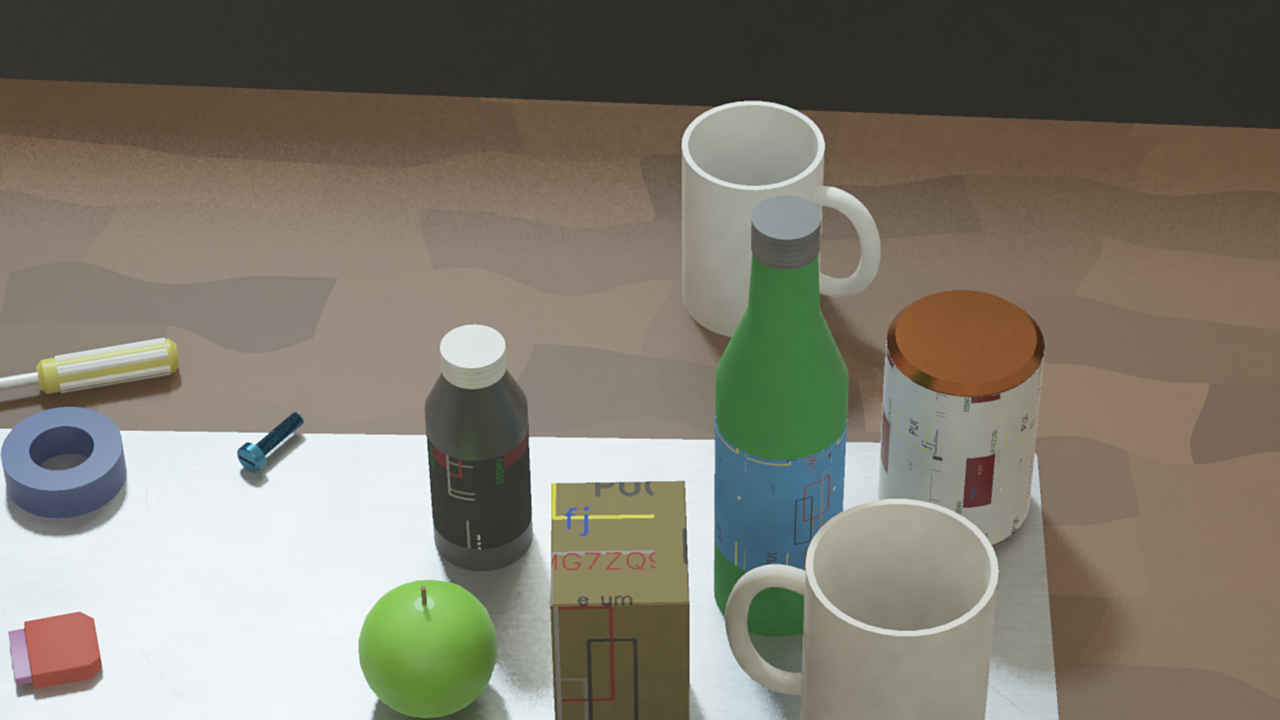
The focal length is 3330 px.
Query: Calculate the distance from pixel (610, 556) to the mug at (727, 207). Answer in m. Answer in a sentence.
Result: The distance is about 0.29 metres.
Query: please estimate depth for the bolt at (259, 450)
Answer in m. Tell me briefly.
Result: 1.64 metres.
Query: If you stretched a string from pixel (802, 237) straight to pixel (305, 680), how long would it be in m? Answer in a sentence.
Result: It's about 0.33 metres.
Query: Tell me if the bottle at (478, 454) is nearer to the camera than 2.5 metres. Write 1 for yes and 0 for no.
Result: 1
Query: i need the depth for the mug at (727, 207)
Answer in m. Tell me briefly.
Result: Approximately 1.67 metres.
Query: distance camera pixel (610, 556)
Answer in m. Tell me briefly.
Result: Looks like 1.43 metres.
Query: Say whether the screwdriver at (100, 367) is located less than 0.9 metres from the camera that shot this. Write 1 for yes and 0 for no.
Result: 0
